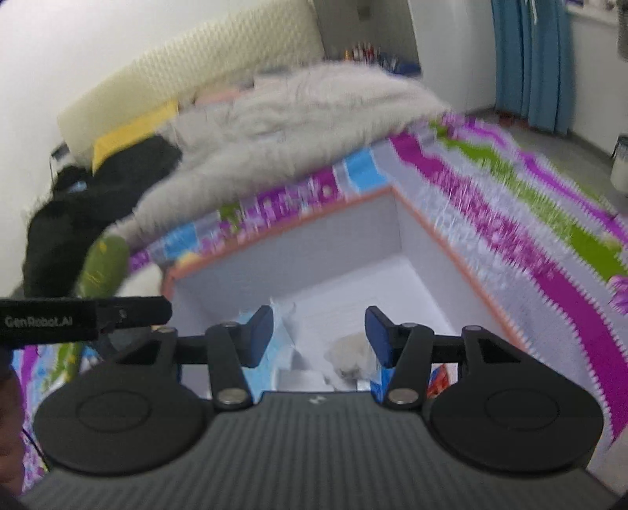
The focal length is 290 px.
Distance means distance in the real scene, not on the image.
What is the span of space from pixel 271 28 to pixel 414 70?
2.939ft

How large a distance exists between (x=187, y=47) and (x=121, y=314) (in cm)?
181.9

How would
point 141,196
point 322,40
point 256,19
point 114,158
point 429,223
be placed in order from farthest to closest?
1. point 322,40
2. point 256,19
3. point 114,158
4. point 141,196
5. point 429,223

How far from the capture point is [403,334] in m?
0.10

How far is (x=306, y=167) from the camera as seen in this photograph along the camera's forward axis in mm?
588

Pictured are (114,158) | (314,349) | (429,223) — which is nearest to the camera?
(429,223)

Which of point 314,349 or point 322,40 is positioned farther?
point 322,40

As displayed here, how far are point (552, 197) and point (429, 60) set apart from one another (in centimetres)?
144.7

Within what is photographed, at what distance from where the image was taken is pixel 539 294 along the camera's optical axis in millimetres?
281

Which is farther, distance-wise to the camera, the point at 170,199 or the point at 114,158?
the point at 114,158

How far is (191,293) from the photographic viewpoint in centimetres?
36.3

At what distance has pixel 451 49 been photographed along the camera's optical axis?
1.38 m

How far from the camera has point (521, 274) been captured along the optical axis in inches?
12.21

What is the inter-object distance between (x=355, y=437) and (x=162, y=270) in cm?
41.8

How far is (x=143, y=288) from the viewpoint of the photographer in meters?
0.36

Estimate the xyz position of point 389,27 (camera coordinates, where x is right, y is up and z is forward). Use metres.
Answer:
(0.449, 1.354, 1.422)

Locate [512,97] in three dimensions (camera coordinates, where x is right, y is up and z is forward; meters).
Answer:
(1.416, 1.063, 1.577)

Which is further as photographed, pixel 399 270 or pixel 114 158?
pixel 114 158

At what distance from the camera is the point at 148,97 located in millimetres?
1399

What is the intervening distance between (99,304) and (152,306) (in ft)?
0.12

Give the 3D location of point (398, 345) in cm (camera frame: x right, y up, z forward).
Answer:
(2.8, -3.6, 9.4)

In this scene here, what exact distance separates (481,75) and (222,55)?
1.72m

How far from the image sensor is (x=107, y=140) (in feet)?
4.45
